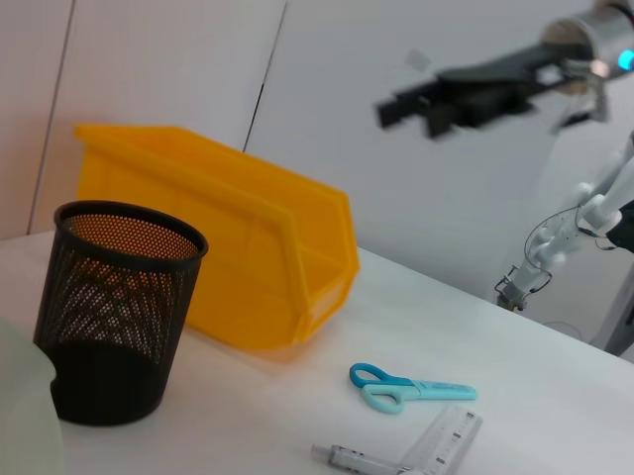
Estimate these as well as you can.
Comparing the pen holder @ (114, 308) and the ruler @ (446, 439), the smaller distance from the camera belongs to the pen holder.
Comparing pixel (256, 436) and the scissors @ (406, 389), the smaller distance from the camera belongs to pixel (256, 436).
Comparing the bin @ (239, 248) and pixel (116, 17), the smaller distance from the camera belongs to the bin @ (239, 248).
